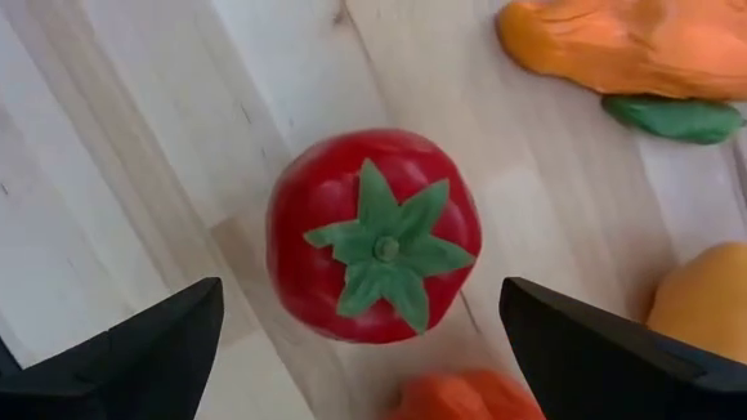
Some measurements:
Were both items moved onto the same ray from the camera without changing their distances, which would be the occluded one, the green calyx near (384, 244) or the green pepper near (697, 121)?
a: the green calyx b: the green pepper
b: the green pepper
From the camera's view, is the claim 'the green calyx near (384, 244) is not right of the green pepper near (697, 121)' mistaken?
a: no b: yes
a: no
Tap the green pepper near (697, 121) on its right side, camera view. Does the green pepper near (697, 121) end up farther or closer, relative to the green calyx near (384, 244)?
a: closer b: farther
a: closer
